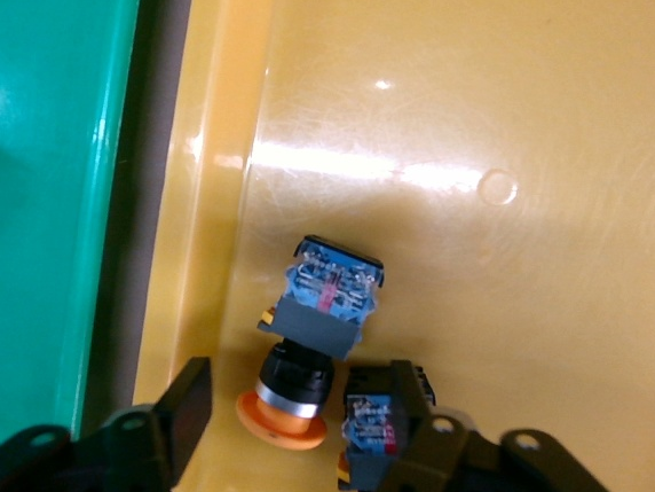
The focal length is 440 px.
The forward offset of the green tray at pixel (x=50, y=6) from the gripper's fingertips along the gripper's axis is 5 centimetres.
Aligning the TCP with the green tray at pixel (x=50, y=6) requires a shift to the left.
